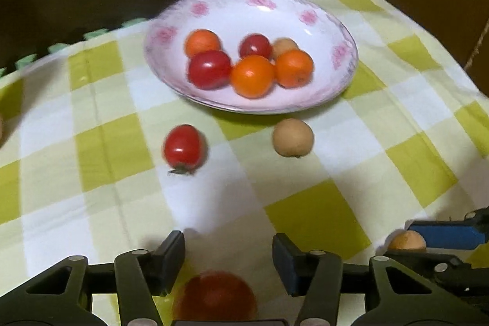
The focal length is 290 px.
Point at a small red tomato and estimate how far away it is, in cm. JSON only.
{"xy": [210, 67], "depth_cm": 20.5}
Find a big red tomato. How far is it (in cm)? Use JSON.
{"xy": [184, 152], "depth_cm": 18.1}
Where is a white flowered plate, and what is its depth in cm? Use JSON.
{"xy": [234, 12], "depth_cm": 27.0}
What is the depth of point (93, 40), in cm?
26.8
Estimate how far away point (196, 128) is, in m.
0.19
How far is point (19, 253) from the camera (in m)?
0.16
